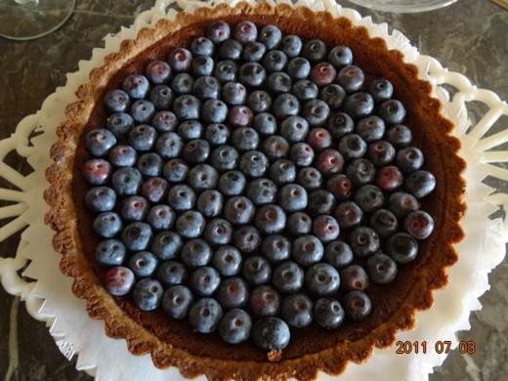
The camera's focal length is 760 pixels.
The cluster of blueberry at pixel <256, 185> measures eighteen centimetres across.
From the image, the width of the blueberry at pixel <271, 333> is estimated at two centimetres.
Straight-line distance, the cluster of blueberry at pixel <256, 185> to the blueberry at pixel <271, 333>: eight centimetres.
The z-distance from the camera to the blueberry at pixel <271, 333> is thirty-seven centimetres.
